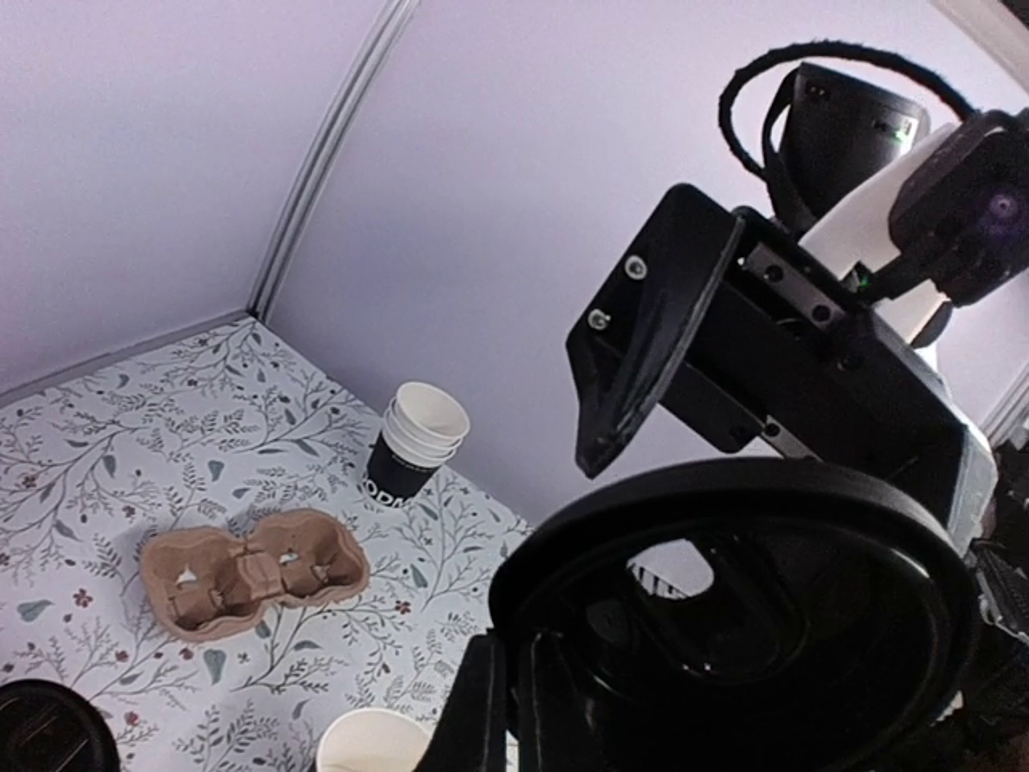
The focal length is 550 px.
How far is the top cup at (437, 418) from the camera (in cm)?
60.5
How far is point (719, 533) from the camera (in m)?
0.07
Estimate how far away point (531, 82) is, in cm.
64.1
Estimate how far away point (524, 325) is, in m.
0.74
